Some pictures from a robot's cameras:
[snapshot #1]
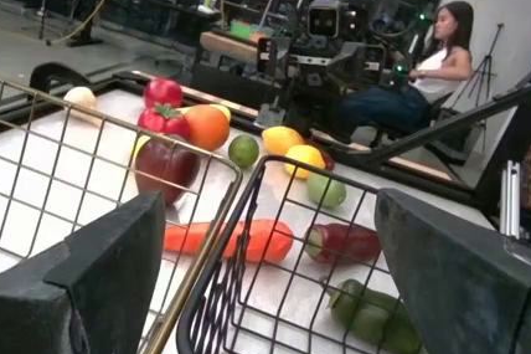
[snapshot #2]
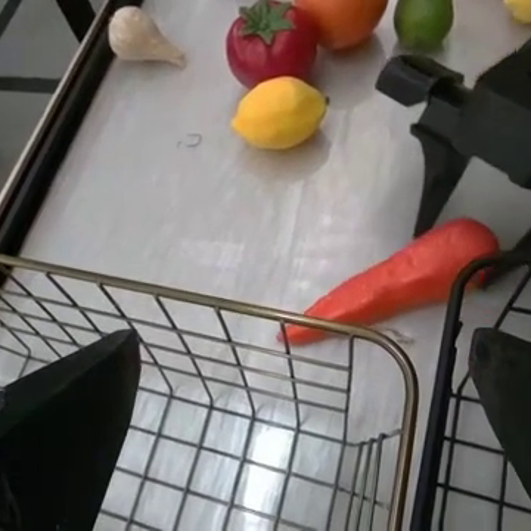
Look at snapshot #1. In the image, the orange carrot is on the left.
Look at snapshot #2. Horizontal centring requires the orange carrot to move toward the left.
